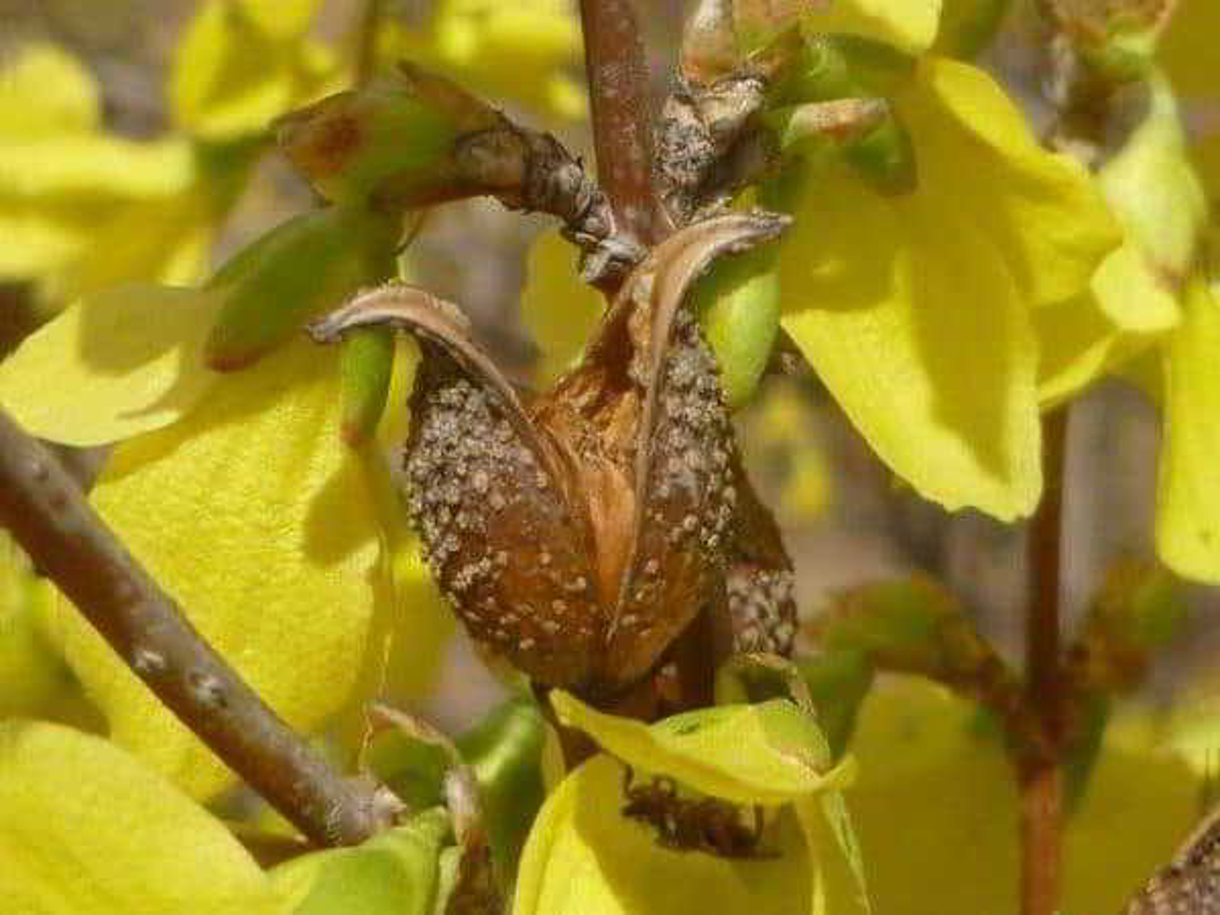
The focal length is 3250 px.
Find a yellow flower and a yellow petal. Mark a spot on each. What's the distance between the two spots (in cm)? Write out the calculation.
Yellow flower: at (946, 289), depth ≈ 11.0 cm
Yellow petal: at (249, 558), depth ≈ 10.6 cm
Gap in the image plane ≈ 2.5 cm
Depth gap = 11.0 − 10.6 = 0.4 cm
Distance = √(gap in the image plane² + depth gap²) = √(2.5² + 0.4²) = 2.5 cm
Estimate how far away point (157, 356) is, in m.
0.107
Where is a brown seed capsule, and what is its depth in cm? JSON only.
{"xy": [576, 474], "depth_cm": 9.5}
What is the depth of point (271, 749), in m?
0.092
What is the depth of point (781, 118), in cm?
10.2
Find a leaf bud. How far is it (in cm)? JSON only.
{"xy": [383, 135], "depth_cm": 9.8}
